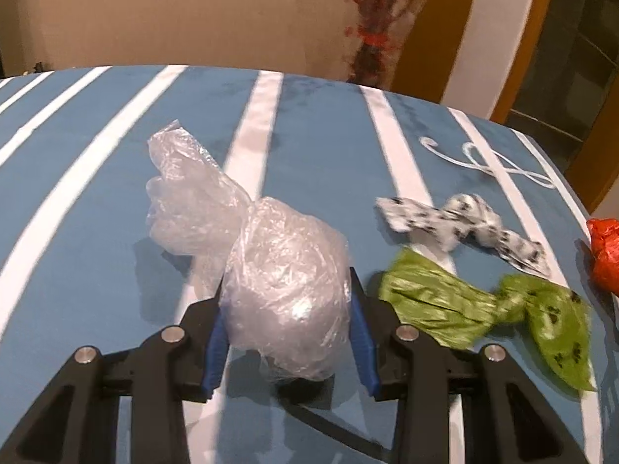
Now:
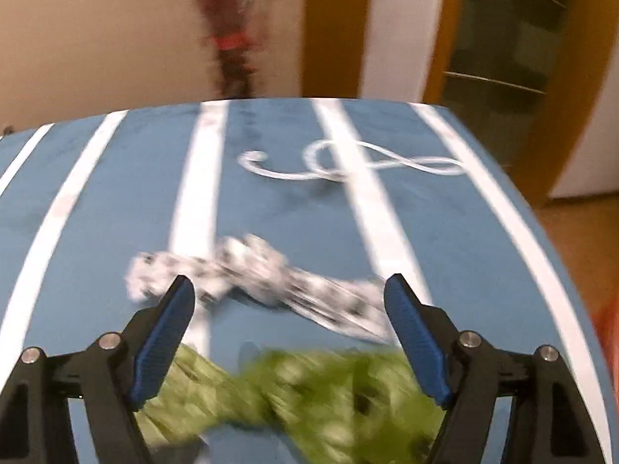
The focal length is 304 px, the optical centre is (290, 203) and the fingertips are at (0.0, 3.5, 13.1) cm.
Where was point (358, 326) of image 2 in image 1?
[534, 268]
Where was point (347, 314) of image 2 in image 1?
[527, 260]
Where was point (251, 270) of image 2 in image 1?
[484, 219]
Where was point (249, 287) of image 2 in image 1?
[481, 231]
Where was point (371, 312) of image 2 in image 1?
[540, 260]
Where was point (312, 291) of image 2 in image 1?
[510, 241]
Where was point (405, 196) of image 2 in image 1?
[529, 195]
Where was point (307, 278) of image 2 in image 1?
[508, 232]
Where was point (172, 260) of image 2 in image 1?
[418, 205]
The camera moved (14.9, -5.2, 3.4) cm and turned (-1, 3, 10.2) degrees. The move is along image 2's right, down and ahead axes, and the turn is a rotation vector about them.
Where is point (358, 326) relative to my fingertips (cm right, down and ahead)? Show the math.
In image 1: (534, 268)
Lens distortion: too large to triangulate
Depth ≈ 15.0 cm
Right of the camera ≈ 3.7 cm
Down from the camera ≈ 6.6 cm
Offset = (right, down, depth) - fingertips = (3.7, 6.6, 15.0) - (0.0, 3.5, 13.1) = (3.7, 3.1, 1.9) cm
Is that point where the fingertips would close? no
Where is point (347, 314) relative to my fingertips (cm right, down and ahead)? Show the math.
In image 1: (527, 260)
Lens distortion: too large to triangulate
Depth ≈ 15.4 cm
Right of the camera ≈ 3.1 cm
Down from the camera ≈ 6.0 cm
Offset = (right, down, depth) - fingertips = (3.1, 6.0, 15.4) - (0.0, 3.5, 13.1) = (3.1, 2.5, 2.3) cm
Is that point where the fingertips would close? no
